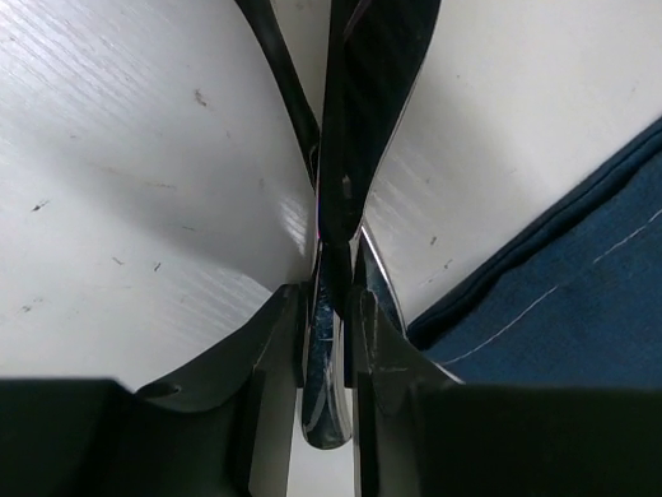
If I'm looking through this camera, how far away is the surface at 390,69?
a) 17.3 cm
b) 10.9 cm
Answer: b) 10.9 cm
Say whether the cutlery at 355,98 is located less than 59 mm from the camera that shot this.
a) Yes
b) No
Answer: b) No
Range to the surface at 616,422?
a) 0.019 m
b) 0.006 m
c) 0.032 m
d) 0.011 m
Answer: c) 0.032 m
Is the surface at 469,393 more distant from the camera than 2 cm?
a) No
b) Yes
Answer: b) Yes
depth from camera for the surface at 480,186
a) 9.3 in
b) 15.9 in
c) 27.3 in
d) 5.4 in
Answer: d) 5.4 in
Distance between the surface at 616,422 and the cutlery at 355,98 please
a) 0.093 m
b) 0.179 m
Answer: a) 0.093 m
